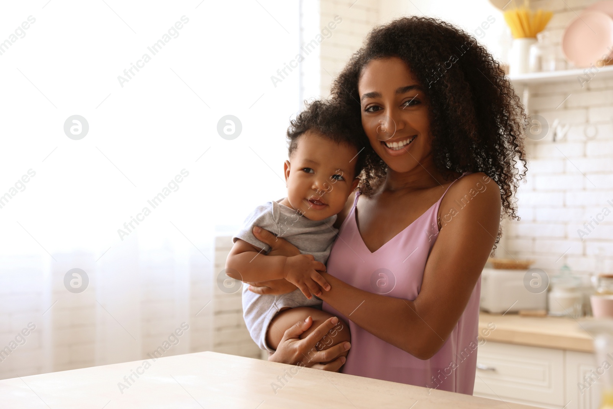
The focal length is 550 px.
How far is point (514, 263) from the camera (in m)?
3.08
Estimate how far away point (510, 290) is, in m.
3.02
